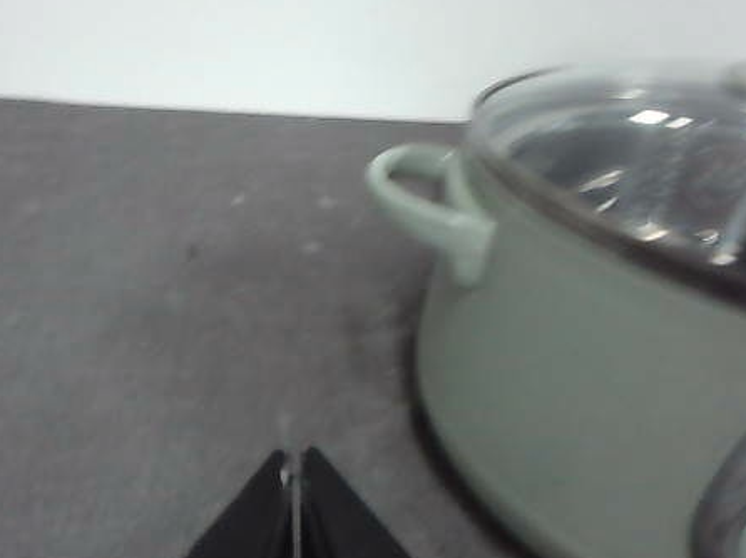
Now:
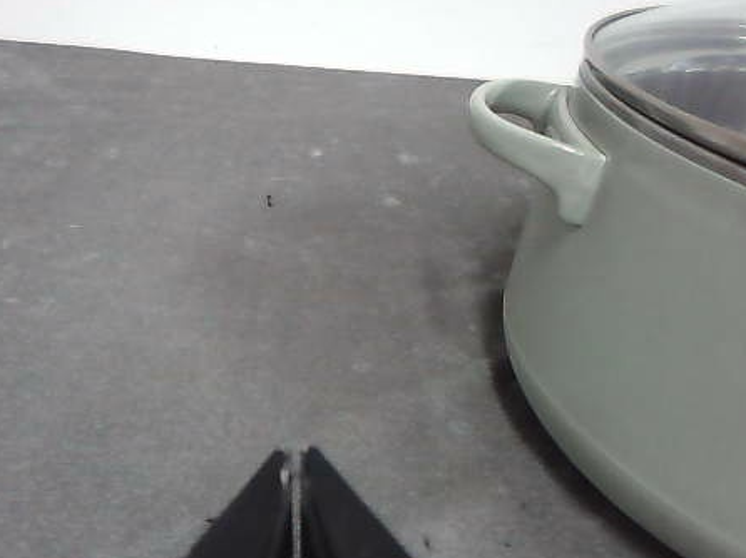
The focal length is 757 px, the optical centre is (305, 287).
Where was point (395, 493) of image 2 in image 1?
hidden
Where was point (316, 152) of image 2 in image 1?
[237, 200]
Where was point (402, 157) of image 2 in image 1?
[321, 202]
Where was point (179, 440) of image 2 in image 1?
[106, 507]
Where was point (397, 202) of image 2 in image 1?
[317, 249]
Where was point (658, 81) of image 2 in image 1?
[543, 140]
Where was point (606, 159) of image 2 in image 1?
[494, 225]
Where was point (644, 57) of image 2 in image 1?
[531, 118]
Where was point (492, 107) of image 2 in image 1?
[391, 174]
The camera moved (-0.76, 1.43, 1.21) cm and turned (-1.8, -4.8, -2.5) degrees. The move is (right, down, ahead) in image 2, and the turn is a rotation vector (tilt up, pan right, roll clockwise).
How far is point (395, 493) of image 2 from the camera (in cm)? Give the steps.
In image 1: hidden, so can't triangulate
Depth ~ 27.8 cm
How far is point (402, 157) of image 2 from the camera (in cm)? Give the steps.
In image 1: (321, 202)
Lens distortion: small
With the camera's turn undone = (321, 202) rotated by (1.8, 4.8, 2.5) degrees = (389, 179)
Parallax in y = 179 - 157 = 22 px
Pixels from centre = 179 - 287 = -108 px
Depth = (focal length * move down - pixels from centre * move ahead) / parallax = (757 * 1.43 - (-108) * 1.21) / 22 = (1082.51 - (-130.68)) / 22 = 1213.19 / 22 = 55.1 cm
